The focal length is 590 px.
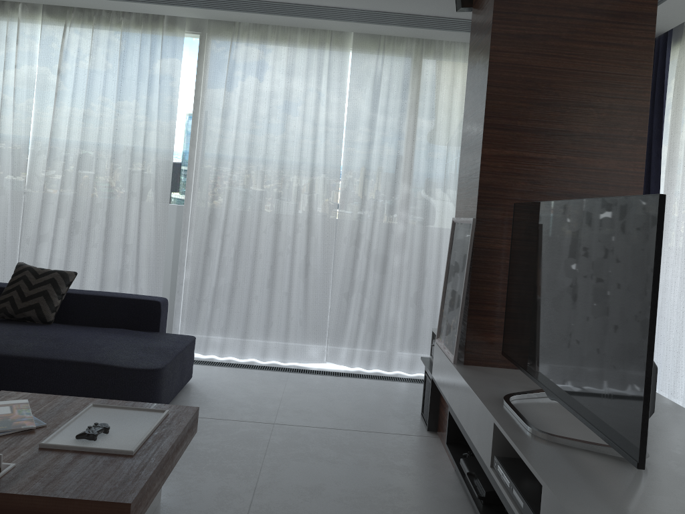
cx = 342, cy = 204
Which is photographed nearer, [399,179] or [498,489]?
[498,489]

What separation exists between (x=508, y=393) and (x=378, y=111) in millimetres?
2630

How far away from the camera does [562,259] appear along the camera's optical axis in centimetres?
211

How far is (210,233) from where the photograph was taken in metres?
4.45

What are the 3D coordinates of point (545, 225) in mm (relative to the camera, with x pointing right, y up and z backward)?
(794, -82, -2311)

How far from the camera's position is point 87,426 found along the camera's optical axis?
1990mm

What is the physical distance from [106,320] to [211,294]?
2.75 feet

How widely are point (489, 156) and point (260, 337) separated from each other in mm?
2461

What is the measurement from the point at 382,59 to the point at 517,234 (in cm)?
226

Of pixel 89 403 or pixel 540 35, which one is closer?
pixel 89 403

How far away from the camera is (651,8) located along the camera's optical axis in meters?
2.86

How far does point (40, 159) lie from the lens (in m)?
4.56

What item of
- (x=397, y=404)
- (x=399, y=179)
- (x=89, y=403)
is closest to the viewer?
(x=89, y=403)

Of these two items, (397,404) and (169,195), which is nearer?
(397,404)

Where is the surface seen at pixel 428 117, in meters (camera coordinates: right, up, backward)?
(0.66, 0.66, -4.52)

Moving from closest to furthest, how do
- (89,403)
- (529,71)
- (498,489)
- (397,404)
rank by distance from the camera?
(498,489) → (89,403) → (529,71) → (397,404)

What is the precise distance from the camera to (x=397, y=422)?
11.2ft

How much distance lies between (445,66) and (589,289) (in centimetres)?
301

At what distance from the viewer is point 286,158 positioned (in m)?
4.49

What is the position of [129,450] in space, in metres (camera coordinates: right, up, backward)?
(-0.69, -0.80, -1.92)

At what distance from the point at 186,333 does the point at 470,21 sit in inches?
121

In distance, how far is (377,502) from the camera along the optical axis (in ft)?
7.99

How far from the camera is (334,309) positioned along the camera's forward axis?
4.50 m
